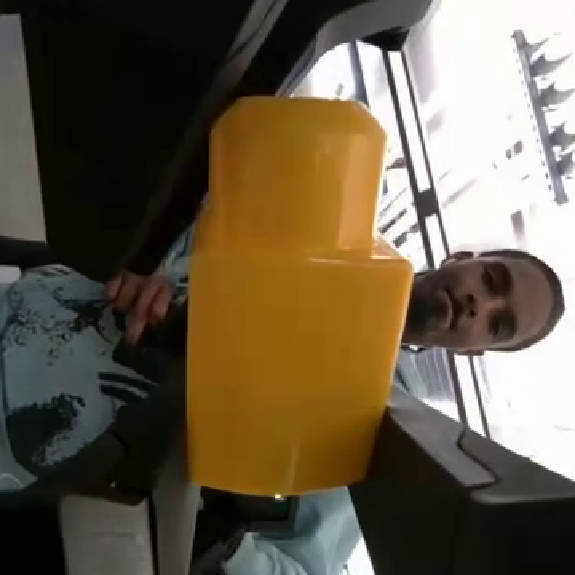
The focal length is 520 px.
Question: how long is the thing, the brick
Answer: Roughly 5.9 cm at its longest.

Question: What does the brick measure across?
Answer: Approximately 3.3 cm.

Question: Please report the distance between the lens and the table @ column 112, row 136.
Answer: Looks like 7.2 cm.

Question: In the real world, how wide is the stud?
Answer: My estimate is 3.3 cm.

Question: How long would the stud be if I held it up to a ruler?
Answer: 5.9 cm.

